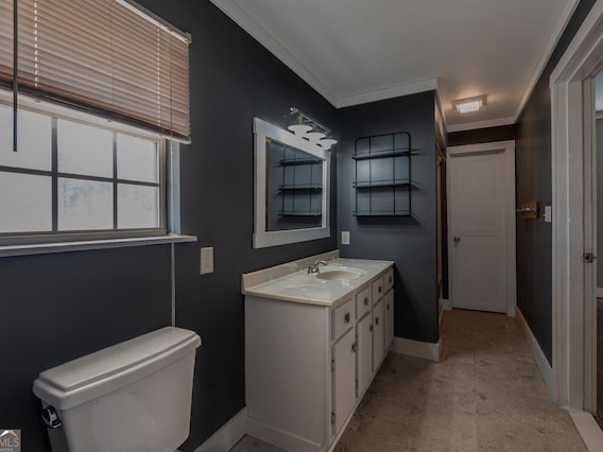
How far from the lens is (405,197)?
2776 mm

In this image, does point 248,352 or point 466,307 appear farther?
point 466,307

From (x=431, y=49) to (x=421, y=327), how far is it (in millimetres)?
2254

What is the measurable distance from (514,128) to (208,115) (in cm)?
382

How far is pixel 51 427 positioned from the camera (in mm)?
833

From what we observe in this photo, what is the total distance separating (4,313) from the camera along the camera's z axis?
84 centimetres

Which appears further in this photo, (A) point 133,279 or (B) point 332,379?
(B) point 332,379

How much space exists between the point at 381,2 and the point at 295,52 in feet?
2.25

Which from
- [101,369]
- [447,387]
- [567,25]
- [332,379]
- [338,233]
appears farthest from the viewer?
[338,233]

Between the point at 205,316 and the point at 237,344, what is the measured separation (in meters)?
0.32

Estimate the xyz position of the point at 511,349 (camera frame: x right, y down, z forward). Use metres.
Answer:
(1.98, 1.17, 2.89)

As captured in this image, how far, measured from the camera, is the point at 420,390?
2187 millimetres

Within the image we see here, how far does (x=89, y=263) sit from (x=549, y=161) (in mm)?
2844

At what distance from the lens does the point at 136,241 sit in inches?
46.0

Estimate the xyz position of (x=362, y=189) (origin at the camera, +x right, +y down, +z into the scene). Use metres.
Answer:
(0.59, -0.36, 2.94)

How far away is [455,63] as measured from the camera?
7.84ft

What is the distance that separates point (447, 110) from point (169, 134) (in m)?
3.28

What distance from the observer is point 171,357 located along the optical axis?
109cm

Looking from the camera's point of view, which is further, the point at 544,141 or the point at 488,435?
the point at 544,141

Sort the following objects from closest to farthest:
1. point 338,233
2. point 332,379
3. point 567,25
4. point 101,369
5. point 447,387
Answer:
1. point 101,369
2. point 332,379
3. point 567,25
4. point 447,387
5. point 338,233

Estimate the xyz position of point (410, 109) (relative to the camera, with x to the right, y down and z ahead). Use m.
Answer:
(0.98, -1.06, 2.75)

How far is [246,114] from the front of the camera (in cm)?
180

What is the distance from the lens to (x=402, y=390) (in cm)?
218
